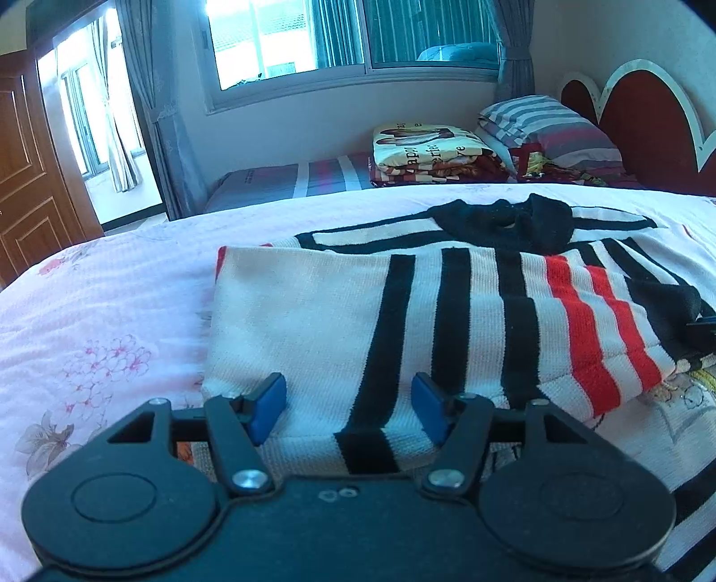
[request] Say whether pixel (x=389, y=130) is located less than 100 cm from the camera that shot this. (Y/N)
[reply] N.
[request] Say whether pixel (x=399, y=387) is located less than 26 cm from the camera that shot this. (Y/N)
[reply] Y.
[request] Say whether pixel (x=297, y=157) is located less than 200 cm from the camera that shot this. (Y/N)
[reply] Y.
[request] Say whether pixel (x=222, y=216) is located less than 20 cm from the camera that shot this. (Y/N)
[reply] N.
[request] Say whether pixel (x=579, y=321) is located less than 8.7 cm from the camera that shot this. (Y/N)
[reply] N.
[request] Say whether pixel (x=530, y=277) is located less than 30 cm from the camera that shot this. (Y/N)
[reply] Y.
